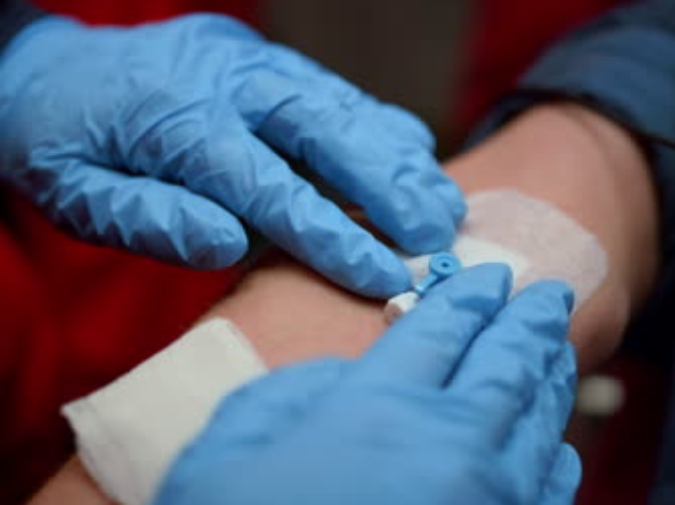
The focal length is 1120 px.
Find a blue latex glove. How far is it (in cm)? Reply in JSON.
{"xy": [209, 148], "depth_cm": 37.5}
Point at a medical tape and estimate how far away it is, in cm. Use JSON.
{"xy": [518, 247], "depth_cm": 37.7}
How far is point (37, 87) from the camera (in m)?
0.407
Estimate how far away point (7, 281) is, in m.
0.470
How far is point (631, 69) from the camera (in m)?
0.435
